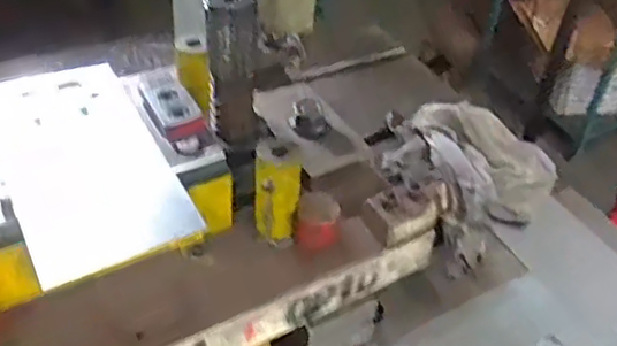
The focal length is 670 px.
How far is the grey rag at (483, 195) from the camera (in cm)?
88.5
